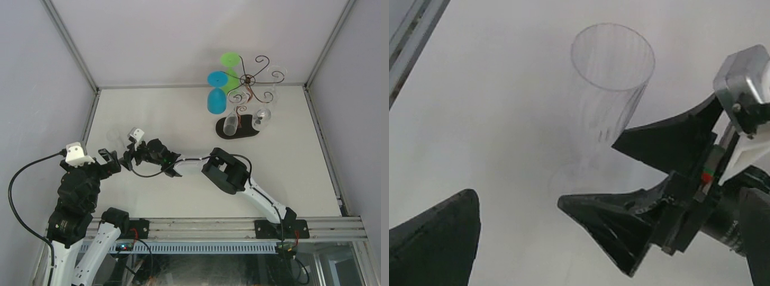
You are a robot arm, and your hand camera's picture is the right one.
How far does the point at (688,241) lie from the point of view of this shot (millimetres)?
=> Roughly 304mm from the viewpoint.
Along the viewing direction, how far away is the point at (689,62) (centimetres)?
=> 55.1cm, roughly.
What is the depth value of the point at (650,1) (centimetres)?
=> Around 59.9cm.
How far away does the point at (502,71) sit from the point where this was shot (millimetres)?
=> The camera is 516mm from the point at (502,71).
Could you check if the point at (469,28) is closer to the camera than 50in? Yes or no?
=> Yes.
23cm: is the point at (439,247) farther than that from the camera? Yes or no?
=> No.
